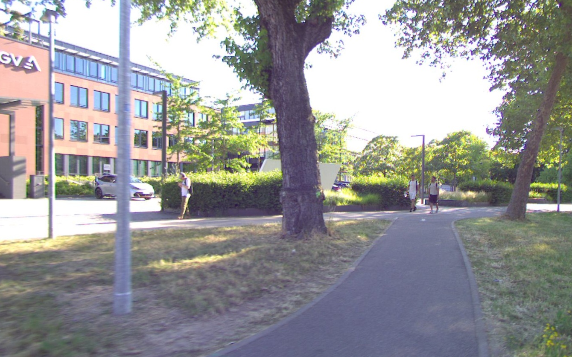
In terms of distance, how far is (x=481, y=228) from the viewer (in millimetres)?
12447

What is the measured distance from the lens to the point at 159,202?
16.4 meters

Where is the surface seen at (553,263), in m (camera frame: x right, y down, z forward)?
(4.65, 1.43, 7.26)

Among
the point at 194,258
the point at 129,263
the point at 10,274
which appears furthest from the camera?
the point at 194,258

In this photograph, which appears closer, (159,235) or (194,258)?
(194,258)

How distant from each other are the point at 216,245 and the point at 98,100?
48604mm

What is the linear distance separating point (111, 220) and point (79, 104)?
41.9 metres

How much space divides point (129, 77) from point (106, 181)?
24.4m

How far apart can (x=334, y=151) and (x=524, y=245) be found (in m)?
41.5

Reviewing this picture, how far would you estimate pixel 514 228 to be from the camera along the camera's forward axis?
12.5 m

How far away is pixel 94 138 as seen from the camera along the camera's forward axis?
5046 centimetres

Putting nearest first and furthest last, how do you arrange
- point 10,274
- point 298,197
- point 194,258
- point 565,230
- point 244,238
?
point 10,274
point 194,258
point 244,238
point 298,197
point 565,230

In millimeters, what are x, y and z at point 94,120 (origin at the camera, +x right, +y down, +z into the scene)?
(-22487, -6521, 50303)

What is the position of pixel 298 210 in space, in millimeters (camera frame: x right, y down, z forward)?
(280, 709, 9679)

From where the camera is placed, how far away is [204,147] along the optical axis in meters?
38.5

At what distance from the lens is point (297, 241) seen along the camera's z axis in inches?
341

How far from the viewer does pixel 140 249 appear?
7.73m

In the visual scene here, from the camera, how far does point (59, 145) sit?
154 ft

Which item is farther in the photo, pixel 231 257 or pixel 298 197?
pixel 298 197

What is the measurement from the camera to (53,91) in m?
46.5

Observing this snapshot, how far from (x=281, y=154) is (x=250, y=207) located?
6.81 metres

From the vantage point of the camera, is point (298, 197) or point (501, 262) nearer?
point (501, 262)

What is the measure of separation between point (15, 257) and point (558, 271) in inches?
349
